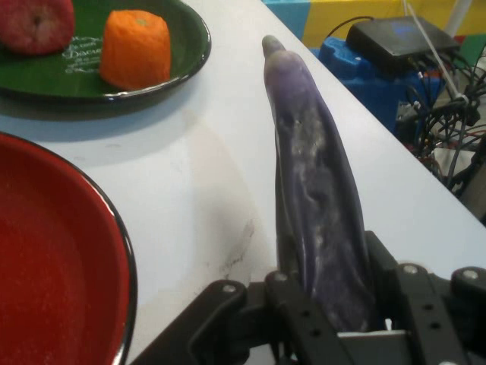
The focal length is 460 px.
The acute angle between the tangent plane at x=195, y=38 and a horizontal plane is 44°.
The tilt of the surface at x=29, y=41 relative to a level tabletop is 89°.
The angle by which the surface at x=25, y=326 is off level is 3°.
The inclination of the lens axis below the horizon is 42°.
